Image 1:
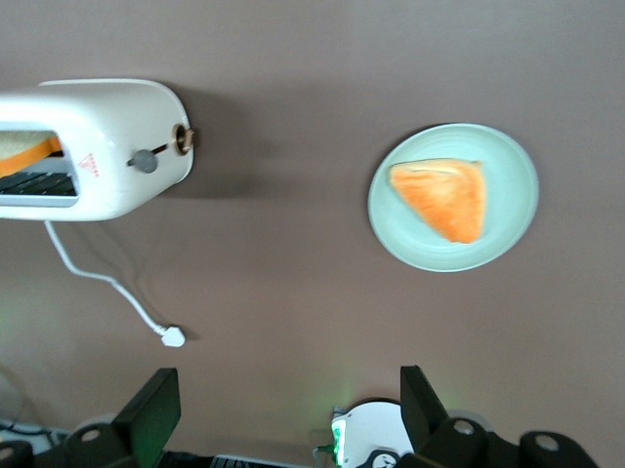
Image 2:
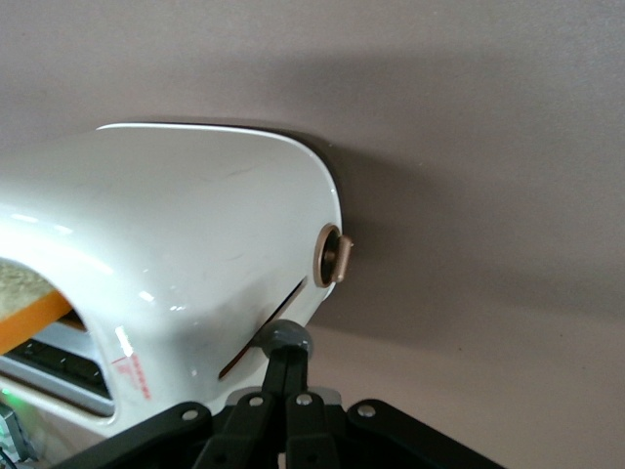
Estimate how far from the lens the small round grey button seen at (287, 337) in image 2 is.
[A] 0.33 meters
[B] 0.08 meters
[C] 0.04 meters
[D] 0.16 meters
[D] 0.16 meters

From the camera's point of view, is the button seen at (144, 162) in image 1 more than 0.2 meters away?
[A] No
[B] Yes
[B] Yes

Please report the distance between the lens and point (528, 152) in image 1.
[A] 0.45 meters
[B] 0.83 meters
[A] 0.45 meters

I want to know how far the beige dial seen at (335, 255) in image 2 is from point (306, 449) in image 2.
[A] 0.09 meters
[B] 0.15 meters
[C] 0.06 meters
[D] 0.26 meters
[B] 0.15 meters

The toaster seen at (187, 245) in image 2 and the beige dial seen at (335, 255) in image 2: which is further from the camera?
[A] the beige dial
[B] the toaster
[A] the beige dial

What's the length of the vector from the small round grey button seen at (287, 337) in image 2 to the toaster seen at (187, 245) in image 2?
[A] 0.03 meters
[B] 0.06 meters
[B] 0.06 meters

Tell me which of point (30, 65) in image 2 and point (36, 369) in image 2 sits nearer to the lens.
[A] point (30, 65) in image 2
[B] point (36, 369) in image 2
[B] point (36, 369) in image 2

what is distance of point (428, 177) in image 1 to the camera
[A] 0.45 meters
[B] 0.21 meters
[A] 0.45 meters

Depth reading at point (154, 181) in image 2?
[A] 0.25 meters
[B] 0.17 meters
[B] 0.17 meters

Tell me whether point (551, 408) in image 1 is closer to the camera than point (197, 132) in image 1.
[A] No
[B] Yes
[A] No

